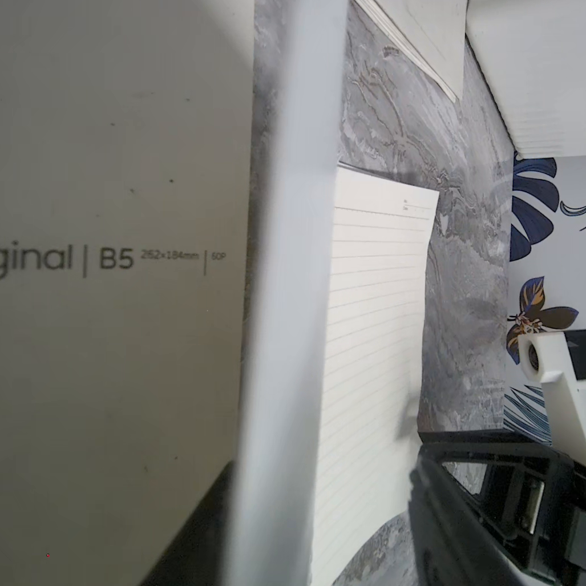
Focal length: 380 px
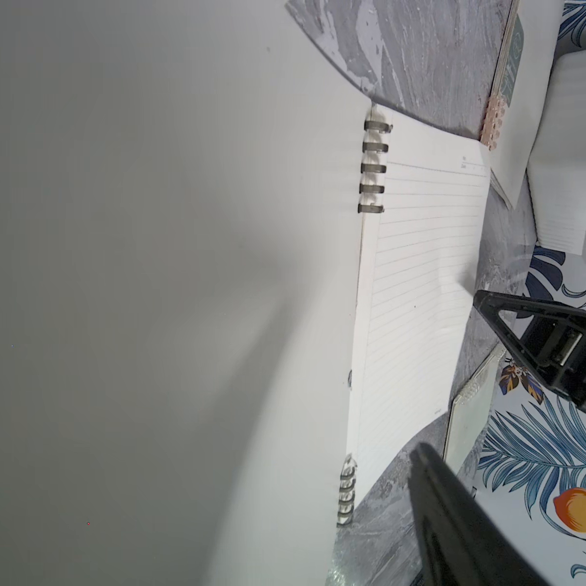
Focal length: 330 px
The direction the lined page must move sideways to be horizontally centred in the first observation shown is left.
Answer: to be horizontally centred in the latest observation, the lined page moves left.
